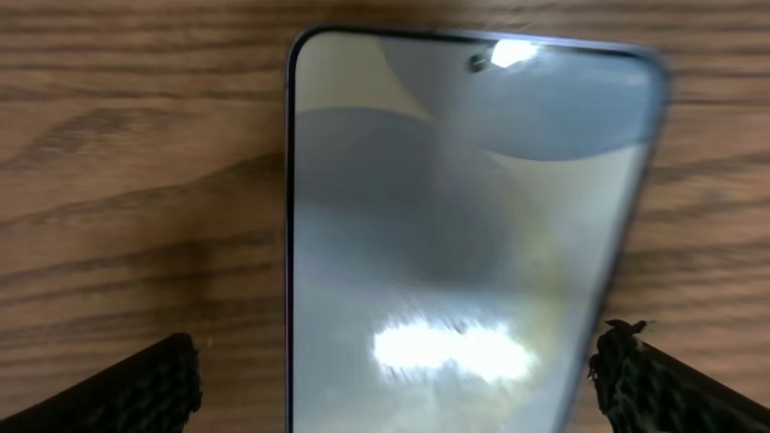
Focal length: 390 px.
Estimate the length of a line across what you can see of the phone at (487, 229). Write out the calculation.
Real size ≈ 8.0 cm
Opposite edges: (286, 229), (623, 229)
Size in the image = 623 - 286 = 337 px
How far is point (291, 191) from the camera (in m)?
0.092
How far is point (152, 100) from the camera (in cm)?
9.0
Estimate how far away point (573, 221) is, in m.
0.089
